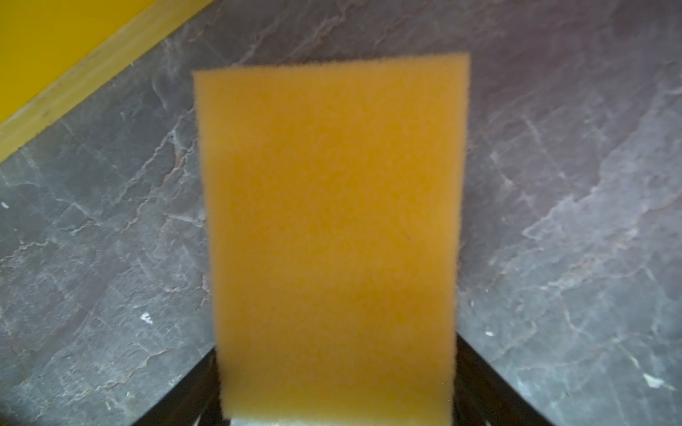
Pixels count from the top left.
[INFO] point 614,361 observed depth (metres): 0.09
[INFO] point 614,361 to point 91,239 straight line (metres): 0.22
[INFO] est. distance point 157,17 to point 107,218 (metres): 0.08
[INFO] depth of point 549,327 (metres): 0.09
